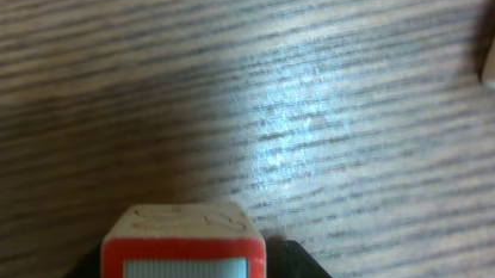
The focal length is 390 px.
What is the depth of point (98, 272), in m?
0.08
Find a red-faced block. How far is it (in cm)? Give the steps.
Position in the image: (184, 249)
Opposite edges: (101, 272), (264, 272)
Span in the image = 264 − 101 = 163 px
Actual span ≈ 2.9 cm
Distance = focal length × actual span ÷ span in the image = 390 × 2.9 ÷ 163 = 6.9 cm
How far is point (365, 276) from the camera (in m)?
0.10
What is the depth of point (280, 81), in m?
0.10
